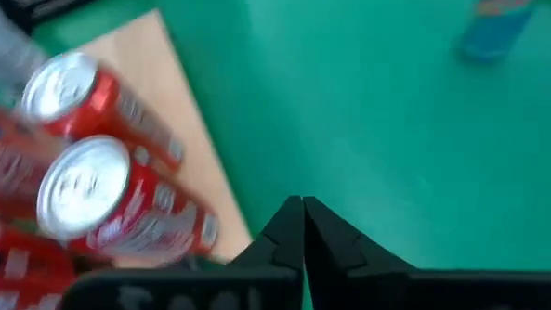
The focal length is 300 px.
Let me know the depth of point (456, 45). Answer in centimeters.
36.3 cm

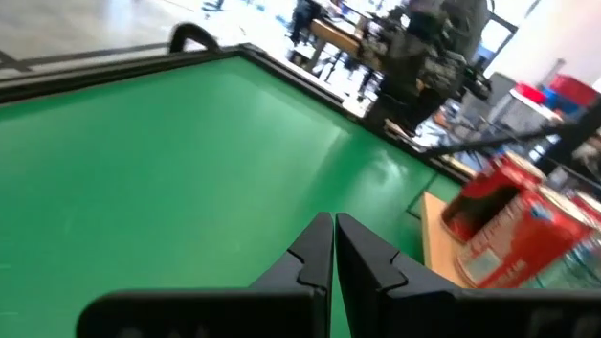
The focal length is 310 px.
Let me know the depth of point (407, 162). Answer in centimeters.
68.7 cm

